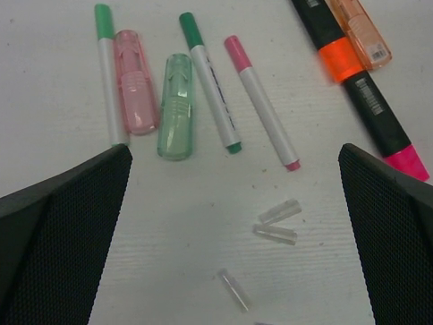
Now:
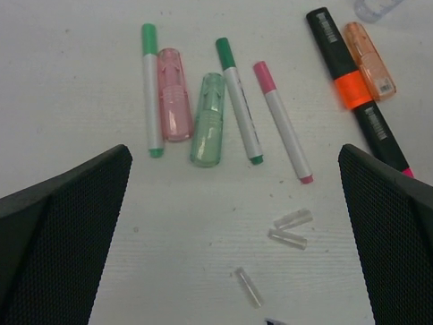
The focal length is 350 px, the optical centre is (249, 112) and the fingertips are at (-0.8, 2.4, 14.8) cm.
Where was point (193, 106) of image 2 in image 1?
[158, 93]
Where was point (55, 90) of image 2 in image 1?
[3, 88]
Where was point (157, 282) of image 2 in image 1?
[132, 290]
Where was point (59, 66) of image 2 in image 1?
[6, 61]
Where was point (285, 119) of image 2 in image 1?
[264, 99]
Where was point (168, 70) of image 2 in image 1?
[126, 54]
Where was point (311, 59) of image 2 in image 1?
[291, 29]
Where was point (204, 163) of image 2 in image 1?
[173, 156]
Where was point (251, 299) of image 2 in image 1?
[237, 302]
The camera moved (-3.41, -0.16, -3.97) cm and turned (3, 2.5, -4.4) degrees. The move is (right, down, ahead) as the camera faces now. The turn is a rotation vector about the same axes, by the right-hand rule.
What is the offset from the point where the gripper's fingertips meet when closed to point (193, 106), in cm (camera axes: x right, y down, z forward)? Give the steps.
Same point in image 1: (158, 93)
Lens distortion: small
Corrected for the turn = (158, 93) rotated by (-3, -2.5, 4.4) degrees = (143, 104)
Disparity in x = 143 - 193 = -50 px
Pixels from centre = 143 - 249 = -106 px
Depth = (focal length · move right - pixels from centre · move ahead) / disparity = (350 · (-3.41) - (-106) · (-3.97)) / (-50) = (-1193.5 - 420.82) / (-50) = -1614.32 / (-50) = 32.3 cm
Right of the camera = (x - centre x) · depth / focal length = (193 - 249) · 32.3 / 350 = -5.2 cm
Down from the camera = (y - centre y) · depth / focal length = (106 - 112) · 32.3 / 350 = -0.6 cm
Offset = (right, down, depth) - fingertips = (-5.2, -0.6, 32.3) - (-0.8, 2.4, 14.8) = (-4.4, -3.0, 17.5) cm
Between the fingers? no
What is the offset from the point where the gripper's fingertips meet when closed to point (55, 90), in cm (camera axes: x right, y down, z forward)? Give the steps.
Same point in image 1: (3, 88)
Lens distortion: small
Corrected for the turn = (3, 88) rotated by (-3, -2.5, 4.4) degrees = (-18, 86)
Disparity in x = -18 - 55 = -73 px
Pixels from centre = -18 - 249 = -267 px
Depth = (focal length · move right - pixels from centre · move ahead) / disparity = (350 · (-3.41) - (-267) · (-3.97)) / (-73) = (-1193.5 - 1059.99) / (-73) = -2253.49 / (-73) = 30.9 cm
Right of the camera ≈ -17.4 cm
Down from the camera ≈ -1.9 cm
Offset = (right, down, depth) - fingertips = (-17.4, -1.9, 30.9) - (-0.8, 2.4, 14.8) = (-16.6, -4.3, 16.1) cm
Between the fingers? no
